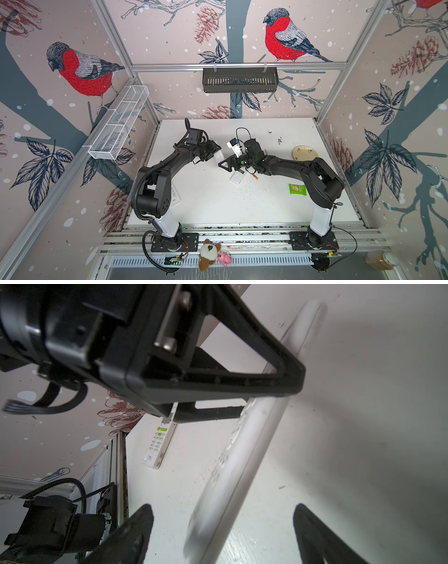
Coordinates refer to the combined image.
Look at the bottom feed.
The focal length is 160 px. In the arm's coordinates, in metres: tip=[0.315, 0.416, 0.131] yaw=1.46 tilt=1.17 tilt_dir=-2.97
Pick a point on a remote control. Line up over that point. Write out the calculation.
Remote control: at (242, 453)
Going straight down, the gripper lands at: (280, 523)
Gap right in the image: about 0.024 m (measured parallel to the ground, though from here the point appears left of the landing spot)
Gap up in the image: about 0.023 m
Image right, in the arm's axes = (cos(yaw), sin(yaw)) = (cos(1.46), sin(1.46)) = (0.111, 0.994)
Image up, in the arm's axes = (-sin(yaw), cos(yaw)) = (-0.994, 0.111)
Move = gap right * image right + gap up * image up = 0.024 * (0.111, 0.994) + 0.023 * (-0.994, 0.111) = (-0.020, 0.026) m
Goal = tip + move = (0.315, 0.416) + (-0.020, 0.026) = (0.295, 0.442) m
Distance to move = sqrt((-0.020)^2 + 0.026^2) = 0.033 m
Lined up before moving (within 0.02 m)? 0.033 >= 0.02, so no
